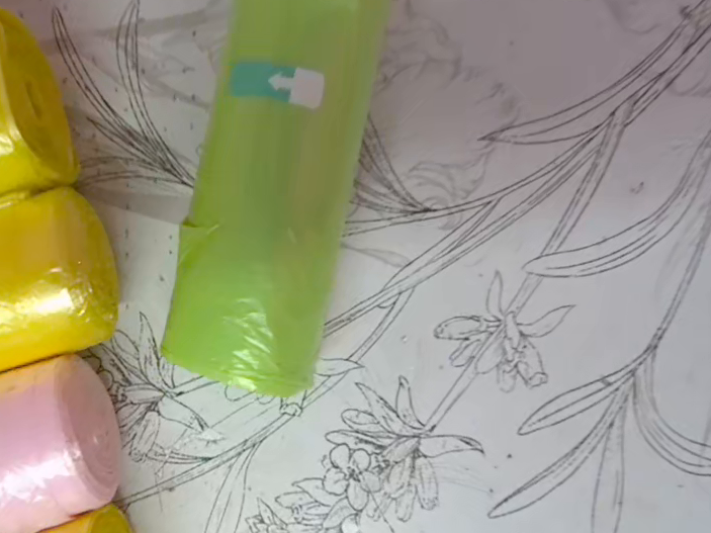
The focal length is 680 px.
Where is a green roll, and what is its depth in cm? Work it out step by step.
Position in the image: (277, 161)
Edges: (206, 140), (355, 171)
Size in pixels = sqrt((355 - 206)^2 + (171 - 140)^2) = 152 px
Real size: about 4.7 cm
Depth = focal length * real size / size in pixels = 680 * 4.7 / 152 = 21.0 cm
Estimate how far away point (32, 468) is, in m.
0.211
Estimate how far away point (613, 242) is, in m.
0.235
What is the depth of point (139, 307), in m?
0.253
